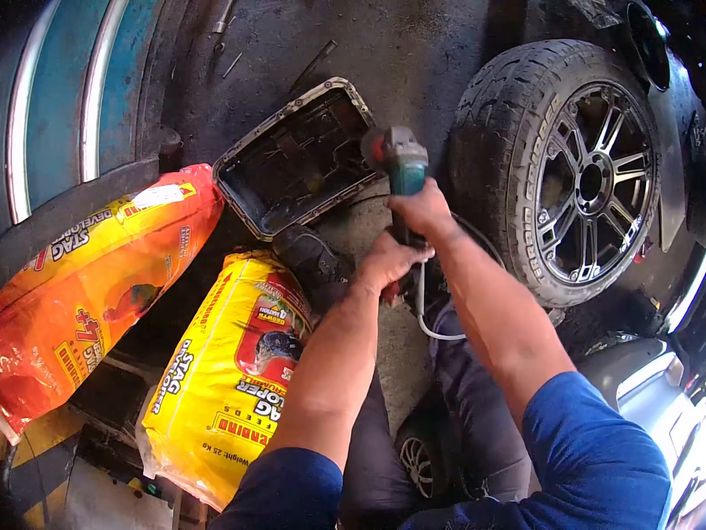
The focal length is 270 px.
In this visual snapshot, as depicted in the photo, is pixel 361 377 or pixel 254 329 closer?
pixel 361 377

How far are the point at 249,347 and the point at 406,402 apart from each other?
1063 millimetres

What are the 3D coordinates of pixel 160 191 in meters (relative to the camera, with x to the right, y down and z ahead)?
(-0.405, -0.158, 0.449)

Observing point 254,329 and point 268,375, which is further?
point 254,329

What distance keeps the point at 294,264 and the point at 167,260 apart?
0.969 feet

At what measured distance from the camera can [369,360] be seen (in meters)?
0.344

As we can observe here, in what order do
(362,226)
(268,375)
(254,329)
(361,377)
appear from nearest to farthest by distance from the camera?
(361,377) < (268,375) < (254,329) < (362,226)

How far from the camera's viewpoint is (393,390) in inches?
47.23

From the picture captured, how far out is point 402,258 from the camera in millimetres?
427

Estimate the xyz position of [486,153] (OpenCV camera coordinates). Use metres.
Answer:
(0.249, -0.213, 0.438)

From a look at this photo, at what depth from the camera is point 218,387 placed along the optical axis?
390 millimetres

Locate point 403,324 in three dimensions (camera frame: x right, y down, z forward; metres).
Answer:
(0.184, 0.214, 0.961)

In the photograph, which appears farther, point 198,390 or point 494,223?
point 494,223

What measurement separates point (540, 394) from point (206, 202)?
0.701m

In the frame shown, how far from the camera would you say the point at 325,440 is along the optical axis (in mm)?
262

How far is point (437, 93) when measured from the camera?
56.9 cm

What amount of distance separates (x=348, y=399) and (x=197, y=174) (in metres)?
0.632

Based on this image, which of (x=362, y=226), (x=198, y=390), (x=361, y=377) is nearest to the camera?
(x=361, y=377)

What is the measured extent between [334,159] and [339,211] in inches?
5.75

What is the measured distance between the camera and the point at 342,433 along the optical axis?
0.276 m

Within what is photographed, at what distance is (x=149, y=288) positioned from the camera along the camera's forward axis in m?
0.430

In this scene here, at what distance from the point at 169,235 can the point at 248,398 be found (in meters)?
0.346

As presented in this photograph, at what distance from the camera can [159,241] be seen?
424 millimetres
